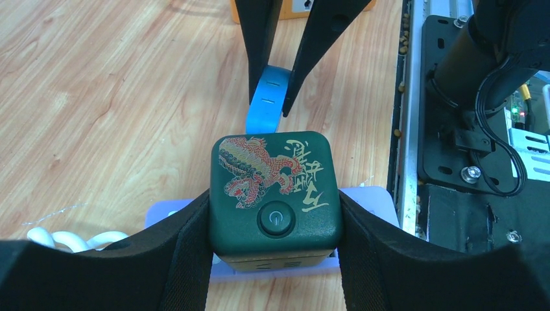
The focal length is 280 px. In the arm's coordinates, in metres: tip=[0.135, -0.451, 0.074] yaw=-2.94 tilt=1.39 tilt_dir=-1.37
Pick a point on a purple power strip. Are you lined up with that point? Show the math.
Purple power strip: pixel (371, 197)
Spot straight below the gripper: (278, 193)
Error right in the picture ≈ 0.059 m
Error up in the picture ≈ 0.011 m
Picture right, in the arm's axes = (cos(yaw), sin(yaw)) = (cos(-2.94), sin(-2.94)) = (-0.980, -0.200)
Picture up, in the arm's axes = (-sin(yaw), cos(yaw)) = (0.200, -0.980)
Move = error right × picture right + error up × picture up = 0.059 × (-0.980, -0.200) + 0.011 × (0.200, -0.980) = (-0.056, -0.023) m
Goal = tip + move = (0.135, -0.451) + (-0.056, -0.023) = (0.079, -0.474) m
Distance to move = √((-0.056)² + (-0.023)²) = 0.061 m
Lined up (within 0.02 m)? 0.061 ≥ 0.02, so no
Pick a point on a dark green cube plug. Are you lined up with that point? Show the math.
Dark green cube plug: pixel (275, 214)
Spot straight below the gripper: (278, 193)
Error right in the picture ≈ -0.001 m
Error up in the picture ≈ -0.021 m
Picture right, in the arm's axes = (cos(yaw), sin(yaw)) = (cos(-2.94), sin(-2.94)) = (-0.980, -0.200)
Picture up, in the arm's axes = (-sin(yaw), cos(yaw)) = (0.200, -0.980)
Move = error right × picture right + error up × picture up = -0.001 × (-0.980, -0.200) + (-0.021) × (0.200, -0.980) = (-0.003, 0.021) m
Goal = tip + move = (0.135, -0.451) + (-0.003, 0.021) = (0.132, -0.430) m
Distance to move = √((-0.003)² + 0.021²) = 0.021 m
Lined up (within 0.02 m)? 0.021 ≥ 0.02, so no
